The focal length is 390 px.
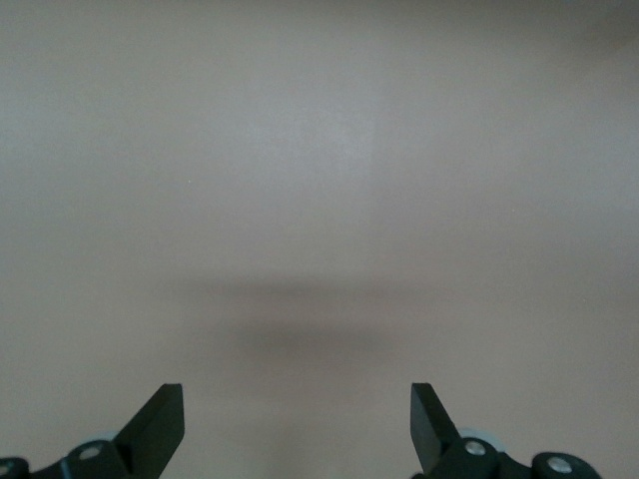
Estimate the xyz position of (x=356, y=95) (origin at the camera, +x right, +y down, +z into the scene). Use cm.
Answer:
(4.7, -20.2, 52.6)

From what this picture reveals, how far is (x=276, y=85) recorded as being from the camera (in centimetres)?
52.4

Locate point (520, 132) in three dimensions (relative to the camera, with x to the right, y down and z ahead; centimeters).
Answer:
(27.7, -15.6, 53.8)

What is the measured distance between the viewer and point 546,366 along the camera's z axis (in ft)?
1.913

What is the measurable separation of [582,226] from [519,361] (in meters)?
0.220

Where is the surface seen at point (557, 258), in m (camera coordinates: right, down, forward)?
(0.343, 0.022, 0.561)

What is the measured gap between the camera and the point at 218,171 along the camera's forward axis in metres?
0.540

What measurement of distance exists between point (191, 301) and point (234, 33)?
378 millimetres

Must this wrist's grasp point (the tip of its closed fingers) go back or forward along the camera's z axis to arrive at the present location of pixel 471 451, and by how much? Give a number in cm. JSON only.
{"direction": "back", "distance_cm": 6.2}

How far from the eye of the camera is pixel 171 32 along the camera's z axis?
0.515m

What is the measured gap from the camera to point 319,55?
517 millimetres

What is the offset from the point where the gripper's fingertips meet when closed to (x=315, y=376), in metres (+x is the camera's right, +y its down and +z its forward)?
(-0.001, 0.139, 0.420)

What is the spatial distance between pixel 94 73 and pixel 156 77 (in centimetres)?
8.3

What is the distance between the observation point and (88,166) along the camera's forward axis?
0.533 metres

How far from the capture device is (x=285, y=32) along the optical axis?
51.3 cm

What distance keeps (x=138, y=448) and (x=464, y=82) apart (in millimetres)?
560

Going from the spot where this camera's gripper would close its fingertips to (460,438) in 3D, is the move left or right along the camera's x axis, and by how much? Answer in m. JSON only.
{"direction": "right", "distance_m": 0.050}

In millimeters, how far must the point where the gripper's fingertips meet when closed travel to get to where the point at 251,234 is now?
408

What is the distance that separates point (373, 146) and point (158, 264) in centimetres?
35.1

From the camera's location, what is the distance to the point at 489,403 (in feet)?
1.922

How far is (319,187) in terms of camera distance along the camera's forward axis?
54.4 cm

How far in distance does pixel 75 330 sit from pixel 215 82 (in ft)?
1.360
